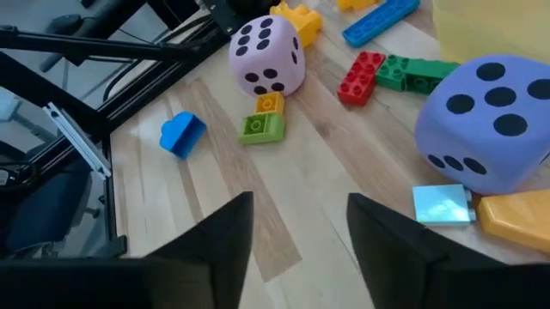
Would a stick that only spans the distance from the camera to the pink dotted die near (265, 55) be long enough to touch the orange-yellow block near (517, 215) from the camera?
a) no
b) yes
b
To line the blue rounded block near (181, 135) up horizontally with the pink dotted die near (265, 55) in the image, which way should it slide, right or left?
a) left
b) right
b
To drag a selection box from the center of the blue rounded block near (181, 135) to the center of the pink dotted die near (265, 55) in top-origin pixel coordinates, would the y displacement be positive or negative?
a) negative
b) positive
a
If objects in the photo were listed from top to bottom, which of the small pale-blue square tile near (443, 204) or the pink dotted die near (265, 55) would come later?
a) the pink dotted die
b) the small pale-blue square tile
b
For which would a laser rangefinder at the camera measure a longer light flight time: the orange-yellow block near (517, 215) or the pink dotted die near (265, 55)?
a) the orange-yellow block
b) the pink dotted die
b
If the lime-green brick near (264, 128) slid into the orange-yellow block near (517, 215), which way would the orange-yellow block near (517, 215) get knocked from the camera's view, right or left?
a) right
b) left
a
